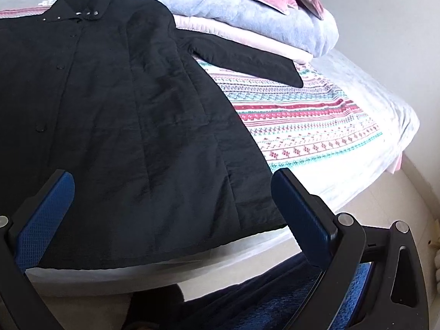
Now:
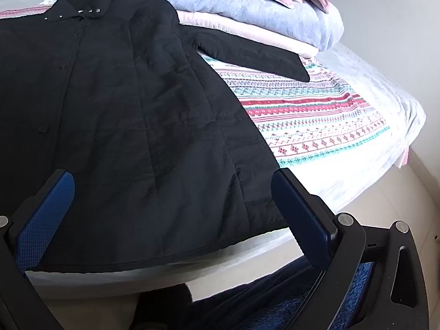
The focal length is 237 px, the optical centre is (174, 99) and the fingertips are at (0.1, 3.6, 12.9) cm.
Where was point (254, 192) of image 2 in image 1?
[245, 194]
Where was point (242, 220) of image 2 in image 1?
[232, 220]
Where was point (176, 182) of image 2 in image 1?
[169, 182]
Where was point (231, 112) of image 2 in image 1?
[224, 116]
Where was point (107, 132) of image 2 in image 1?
[102, 131]
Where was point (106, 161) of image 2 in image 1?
[101, 160]
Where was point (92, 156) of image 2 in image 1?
[88, 155]
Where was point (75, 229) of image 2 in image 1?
[70, 225]
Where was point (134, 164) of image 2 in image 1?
[129, 163]
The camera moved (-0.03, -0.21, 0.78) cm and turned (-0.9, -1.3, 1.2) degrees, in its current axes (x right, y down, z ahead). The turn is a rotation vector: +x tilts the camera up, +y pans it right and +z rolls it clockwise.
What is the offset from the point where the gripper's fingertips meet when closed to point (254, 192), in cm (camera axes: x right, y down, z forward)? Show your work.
Same point in image 1: (245, 194)
Lens distortion: too large to triangulate
Depth by eye: about 24.7 cm
Right of the camera: about 9.2 cm
Down from the camera: about 10.7 cm
Offset = (right, down, depth) - fingertips = (9.2, 10.7, 24.7) - (0.1, 3.6, 12.9) = (9.1, 7.1, 11.8) cm
Between the fingers? no
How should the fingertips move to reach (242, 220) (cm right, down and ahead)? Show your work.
Same point in image 1: (232, 220)
Lens distortion: too large to triangulate
Depth by eye: about 22.0 cm
Right of the camera: about 7.1 cm
Down from the camera: about 12.7 cm
Offset = (right, down, depth) - fingertips = (7.1, 12.7, 22.0) - (0.1, 3.6, 12.9) = (7.0, 9.1, 9.1) cm
Between the fingers? no
